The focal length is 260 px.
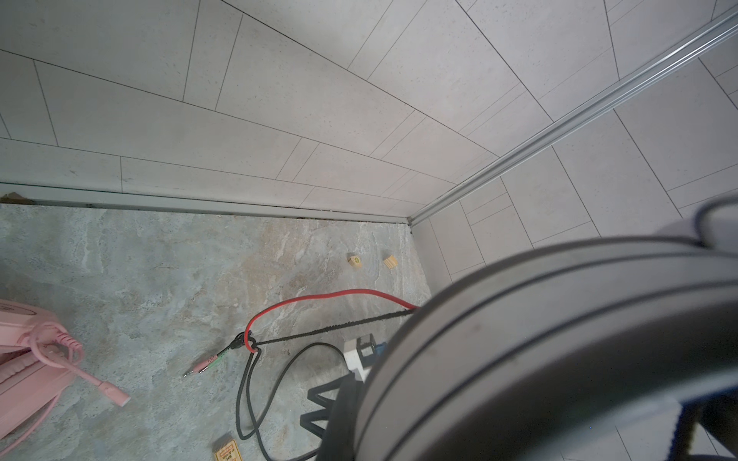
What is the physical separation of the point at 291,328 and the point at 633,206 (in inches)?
30.14

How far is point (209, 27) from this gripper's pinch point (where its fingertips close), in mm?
349

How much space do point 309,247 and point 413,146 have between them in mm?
317

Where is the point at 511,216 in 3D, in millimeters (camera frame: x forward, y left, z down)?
(729, -438, -75)

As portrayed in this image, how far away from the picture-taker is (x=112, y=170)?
39.3 centimetres

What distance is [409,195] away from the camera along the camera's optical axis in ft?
2.618

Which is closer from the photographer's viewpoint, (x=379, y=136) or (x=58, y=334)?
(x=58, y=334)

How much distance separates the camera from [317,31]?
0.982 ft

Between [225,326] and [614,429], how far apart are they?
0.491 meters

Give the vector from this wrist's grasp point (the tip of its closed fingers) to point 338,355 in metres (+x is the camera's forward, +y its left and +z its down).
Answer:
(0.459, 0.039, 0.171)

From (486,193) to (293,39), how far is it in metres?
0.669

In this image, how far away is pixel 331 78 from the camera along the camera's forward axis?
14.15 inches

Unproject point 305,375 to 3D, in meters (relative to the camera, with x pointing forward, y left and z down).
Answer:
(0.496, 0.097, 0.233)

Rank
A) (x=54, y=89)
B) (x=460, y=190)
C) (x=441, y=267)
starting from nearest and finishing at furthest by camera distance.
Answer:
(x=54, y=89)
(x=460, y=190)
(x=441, y=267)

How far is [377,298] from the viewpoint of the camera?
2.252 ft

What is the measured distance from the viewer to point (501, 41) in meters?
0.376

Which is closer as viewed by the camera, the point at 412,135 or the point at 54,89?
the point at 54,89

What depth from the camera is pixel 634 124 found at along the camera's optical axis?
55.0 centimetres

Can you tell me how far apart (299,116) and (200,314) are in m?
0.341

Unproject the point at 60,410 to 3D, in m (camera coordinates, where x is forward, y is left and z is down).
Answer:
(0.303, 0.351, 0.183)

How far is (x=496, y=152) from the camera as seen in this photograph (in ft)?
2.255

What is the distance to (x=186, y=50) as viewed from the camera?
11.05 inches

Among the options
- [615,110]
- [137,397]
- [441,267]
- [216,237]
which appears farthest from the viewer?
[441,267]

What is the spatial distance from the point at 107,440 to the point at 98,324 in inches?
5.36

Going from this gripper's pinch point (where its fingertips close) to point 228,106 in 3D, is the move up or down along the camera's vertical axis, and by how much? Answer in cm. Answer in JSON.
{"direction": "up", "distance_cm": 23.0}

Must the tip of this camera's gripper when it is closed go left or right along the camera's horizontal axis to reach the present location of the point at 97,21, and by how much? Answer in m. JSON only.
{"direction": "left", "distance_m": 0.239}

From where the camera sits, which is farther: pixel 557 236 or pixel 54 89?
pixel 557 236
